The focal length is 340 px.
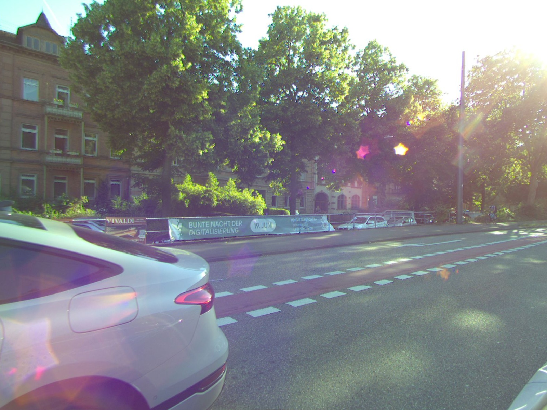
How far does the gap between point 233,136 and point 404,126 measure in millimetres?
19365

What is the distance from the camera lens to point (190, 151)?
48.9ft

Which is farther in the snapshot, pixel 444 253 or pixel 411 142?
pixel 411 142

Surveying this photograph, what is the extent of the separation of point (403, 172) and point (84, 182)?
32311mm

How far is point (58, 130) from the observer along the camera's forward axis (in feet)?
103

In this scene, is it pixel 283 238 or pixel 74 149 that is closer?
pixel 283 238

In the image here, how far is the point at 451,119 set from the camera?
33911 millimetres

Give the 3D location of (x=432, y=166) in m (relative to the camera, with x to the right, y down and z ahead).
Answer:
(15.55, -3.61, 32.77)

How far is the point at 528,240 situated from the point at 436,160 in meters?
23.9

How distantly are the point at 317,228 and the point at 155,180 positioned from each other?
934 cm

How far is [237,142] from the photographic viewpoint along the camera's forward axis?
1661cm

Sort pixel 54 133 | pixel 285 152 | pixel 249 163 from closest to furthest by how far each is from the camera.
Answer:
1. pixel 249 163
2. pixel 285 152
3. pixel 54 133

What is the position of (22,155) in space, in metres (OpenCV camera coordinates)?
(-19.00, -3.58, 25.95)

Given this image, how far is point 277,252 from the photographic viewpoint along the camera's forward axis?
10555 millimetres

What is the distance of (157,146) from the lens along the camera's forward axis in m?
20.0

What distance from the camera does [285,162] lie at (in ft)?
76.0

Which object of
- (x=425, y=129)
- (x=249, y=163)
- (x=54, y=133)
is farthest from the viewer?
(x=425, y=129)

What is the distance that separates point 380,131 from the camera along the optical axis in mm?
30351

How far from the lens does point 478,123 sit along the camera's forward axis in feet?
118

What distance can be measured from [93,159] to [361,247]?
25.8 meters

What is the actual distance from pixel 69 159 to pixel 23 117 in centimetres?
426

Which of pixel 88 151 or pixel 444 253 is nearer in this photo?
pixel 444 253

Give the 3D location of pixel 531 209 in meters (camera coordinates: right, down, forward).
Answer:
(25.13, 0.41, 32.71)
